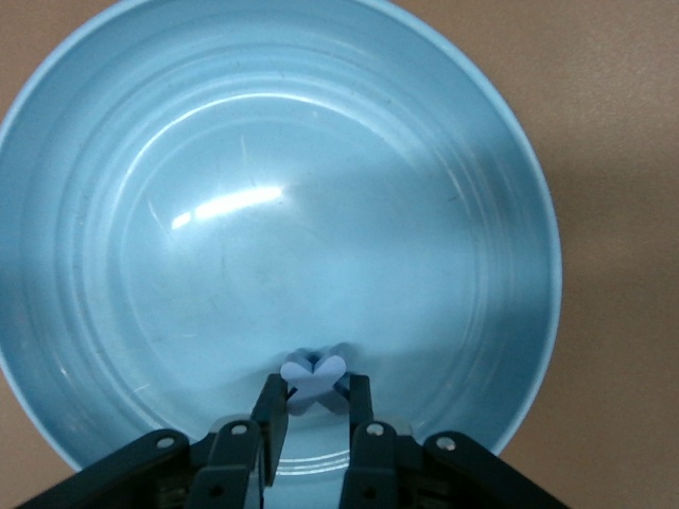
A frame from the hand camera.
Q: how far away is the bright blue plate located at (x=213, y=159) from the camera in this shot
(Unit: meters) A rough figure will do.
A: 0.15 meters
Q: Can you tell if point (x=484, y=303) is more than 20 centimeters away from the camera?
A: no
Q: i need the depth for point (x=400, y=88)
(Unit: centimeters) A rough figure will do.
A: 14 centimeters
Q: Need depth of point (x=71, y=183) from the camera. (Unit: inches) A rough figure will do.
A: 6 inches
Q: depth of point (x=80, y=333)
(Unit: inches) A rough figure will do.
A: 6 inches
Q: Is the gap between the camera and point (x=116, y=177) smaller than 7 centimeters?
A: no
